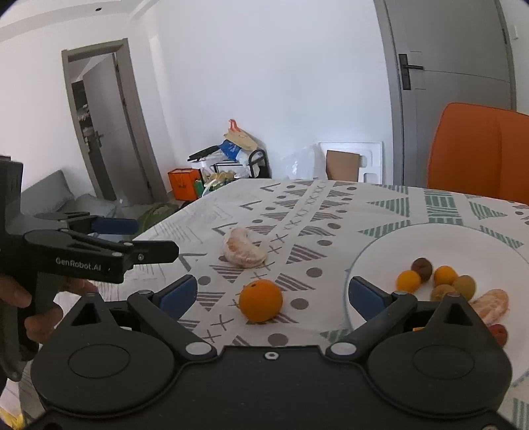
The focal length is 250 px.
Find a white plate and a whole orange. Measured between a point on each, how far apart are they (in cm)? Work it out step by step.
White plate: pixel (380, 244), depth ≈ 23.3 cm
Whole orange: pixel (261, 300), depth ≈ 21.5 cm
Gap in the image plane ≈ 12.9 cm
Depth gap = 23.3 − 21.5 = 1.8 cm
Distance = √(gap in the image plane² + depth gap²) = √(12.9² + 1.8²) = 13.0 cm
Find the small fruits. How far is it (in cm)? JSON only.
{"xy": [436, 279], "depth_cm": 19.5}
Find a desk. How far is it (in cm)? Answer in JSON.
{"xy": [330, 211], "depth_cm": 37.7}
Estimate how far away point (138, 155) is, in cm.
247.5
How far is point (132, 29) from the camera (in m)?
1.765
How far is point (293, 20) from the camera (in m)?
1.278
